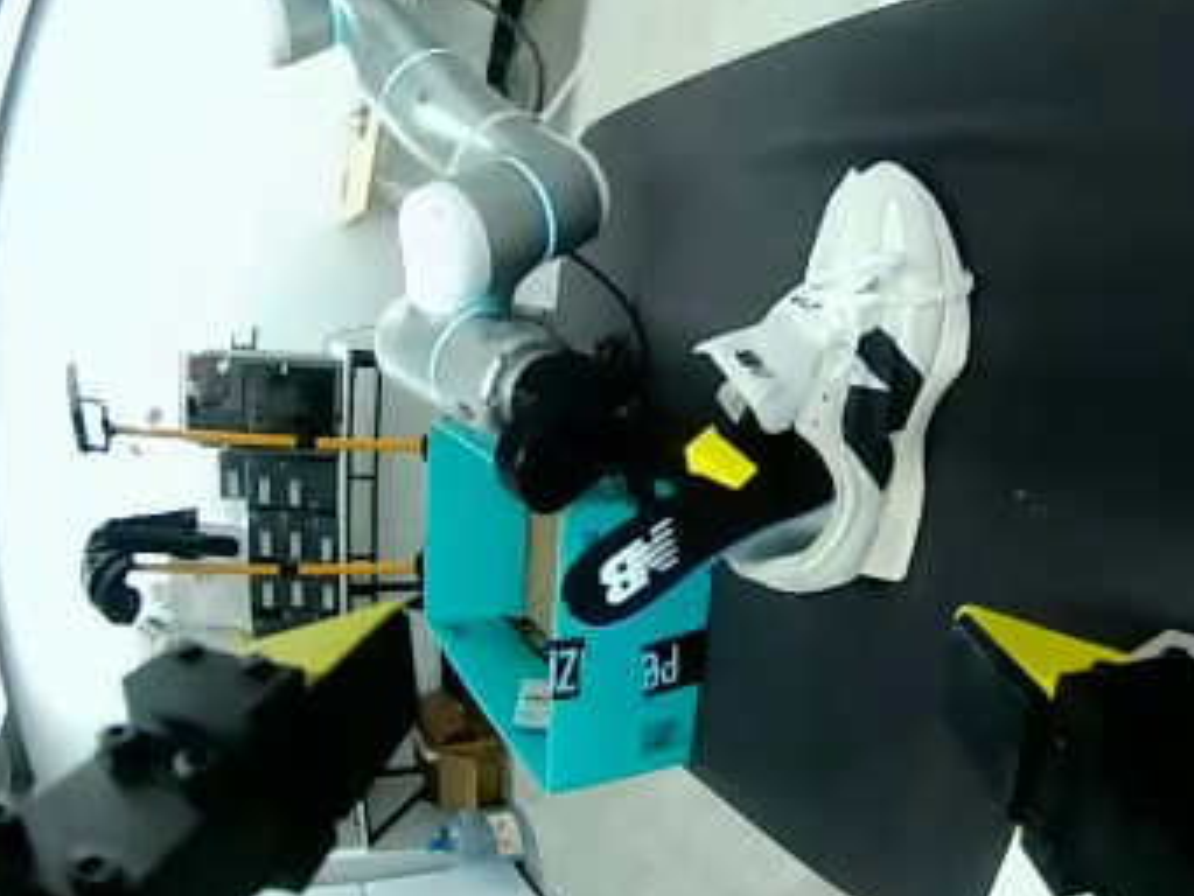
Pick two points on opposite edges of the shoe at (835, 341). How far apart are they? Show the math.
True span: about 28.3 cm
Endpoints: (768, 586), (885, 161)
Span in the image = sqrt((885 - 768)^2 + (586 - 161)^2) = 441 px
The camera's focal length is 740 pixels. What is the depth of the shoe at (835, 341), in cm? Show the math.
Depth = focal length * true span / span in the image = 740 * 28.3 / 441 = 47.5 cm
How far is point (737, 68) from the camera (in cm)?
67.6
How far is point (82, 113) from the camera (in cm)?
231.5
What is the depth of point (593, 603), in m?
0.401
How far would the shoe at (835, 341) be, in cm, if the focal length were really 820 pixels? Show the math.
Depth = focal length * true span / span in the image = 820 * 28.3 / 441 = 52.6 cm
